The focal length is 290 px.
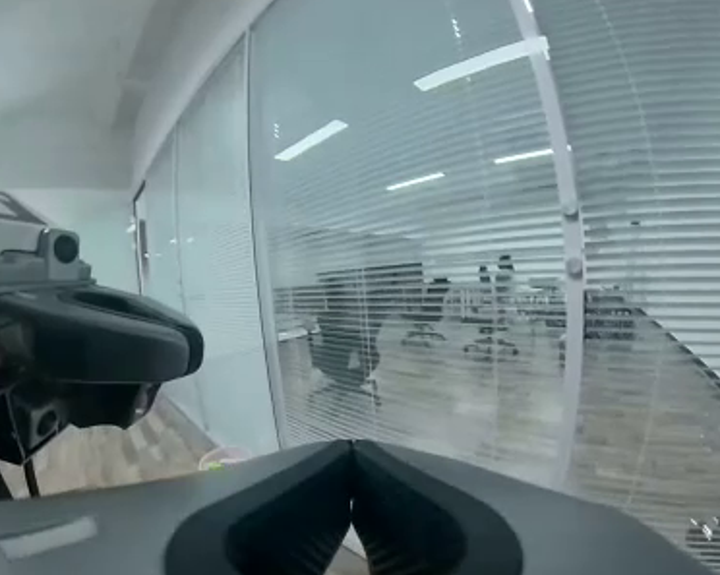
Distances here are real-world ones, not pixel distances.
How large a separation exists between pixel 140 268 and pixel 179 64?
1929 millimetres

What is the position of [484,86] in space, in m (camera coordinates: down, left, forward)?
(-0.407, -0.247, 0.500)

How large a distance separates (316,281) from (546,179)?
618 mm

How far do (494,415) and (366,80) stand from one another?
84.3 cm

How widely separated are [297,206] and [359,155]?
25.9cm

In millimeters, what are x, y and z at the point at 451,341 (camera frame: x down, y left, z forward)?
(112, -192, 585)

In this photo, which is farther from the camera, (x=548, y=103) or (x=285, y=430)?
(x=285, y=430)

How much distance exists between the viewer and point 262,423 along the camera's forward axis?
1081mm

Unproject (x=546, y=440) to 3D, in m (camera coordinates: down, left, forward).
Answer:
(0.292, -0.362, 0.463)

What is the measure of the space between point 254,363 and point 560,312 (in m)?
1.014

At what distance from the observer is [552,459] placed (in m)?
0.454

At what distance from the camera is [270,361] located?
1006 mm

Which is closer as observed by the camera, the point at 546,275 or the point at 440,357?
the point at 546,275

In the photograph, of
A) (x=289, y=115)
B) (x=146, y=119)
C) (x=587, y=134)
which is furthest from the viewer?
(x=146, y=119)

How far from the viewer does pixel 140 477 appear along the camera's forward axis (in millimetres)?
1126

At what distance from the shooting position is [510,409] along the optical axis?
508 millimetres

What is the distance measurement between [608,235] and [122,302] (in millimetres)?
632

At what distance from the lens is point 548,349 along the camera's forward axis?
0.465 meters

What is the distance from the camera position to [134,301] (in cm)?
16.0

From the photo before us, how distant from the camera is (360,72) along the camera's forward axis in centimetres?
68.1

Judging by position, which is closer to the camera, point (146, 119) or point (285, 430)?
point (285, 430)

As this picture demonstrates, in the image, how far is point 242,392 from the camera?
1.168 meters

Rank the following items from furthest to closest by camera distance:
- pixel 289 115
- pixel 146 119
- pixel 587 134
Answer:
pixel 146 119
pixel 289 115
pixel 587 134
